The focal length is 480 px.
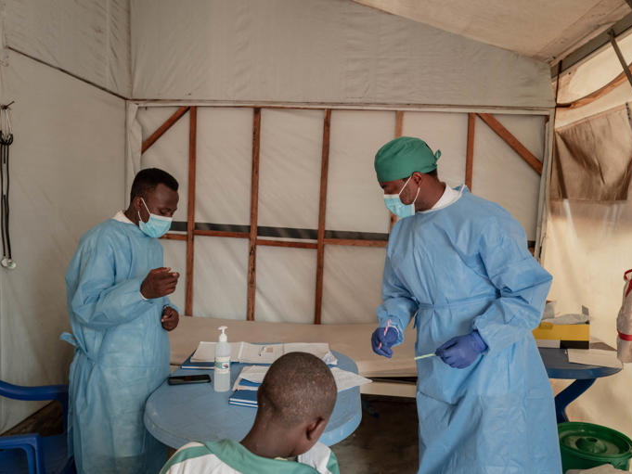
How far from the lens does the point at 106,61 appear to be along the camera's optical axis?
3.70 metres

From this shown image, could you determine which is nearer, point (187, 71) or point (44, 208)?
point (44, 208)

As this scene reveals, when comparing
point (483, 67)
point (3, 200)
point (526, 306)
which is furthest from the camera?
point (483, 67)

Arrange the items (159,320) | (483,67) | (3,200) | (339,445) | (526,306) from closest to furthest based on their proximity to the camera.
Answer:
(526,306), (159,320), (3,200), (339,445), (483,67)

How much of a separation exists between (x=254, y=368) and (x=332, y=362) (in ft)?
1.19

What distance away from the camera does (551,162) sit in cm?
376

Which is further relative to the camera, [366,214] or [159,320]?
[366,214]

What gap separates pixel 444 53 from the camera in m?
3.77

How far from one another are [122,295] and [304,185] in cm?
246

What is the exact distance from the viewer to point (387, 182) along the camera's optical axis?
184 centimetres

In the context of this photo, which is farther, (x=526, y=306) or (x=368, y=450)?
(x=368, y=450)

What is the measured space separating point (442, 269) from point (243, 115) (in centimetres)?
275

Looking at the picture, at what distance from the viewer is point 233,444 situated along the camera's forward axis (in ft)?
3.06

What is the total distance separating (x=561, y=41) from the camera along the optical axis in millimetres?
3208

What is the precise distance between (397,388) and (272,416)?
223cm

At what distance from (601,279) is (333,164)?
2079 mm

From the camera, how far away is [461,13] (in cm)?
330

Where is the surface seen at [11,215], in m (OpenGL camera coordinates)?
(-1.75, 0.12, -2.77)

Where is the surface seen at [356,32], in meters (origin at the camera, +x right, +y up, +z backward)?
(0.32, 1.63, -3.85)

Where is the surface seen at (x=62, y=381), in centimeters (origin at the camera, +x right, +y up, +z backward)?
(-169, -96, -320)

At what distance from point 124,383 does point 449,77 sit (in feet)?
10.5

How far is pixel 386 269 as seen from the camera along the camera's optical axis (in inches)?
82.4

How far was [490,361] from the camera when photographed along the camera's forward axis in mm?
1699
